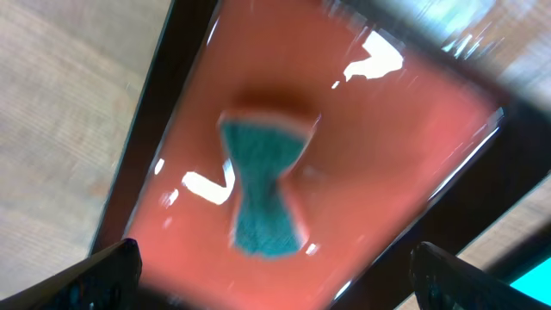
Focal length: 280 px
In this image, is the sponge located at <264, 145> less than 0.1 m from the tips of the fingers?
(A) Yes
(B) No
A

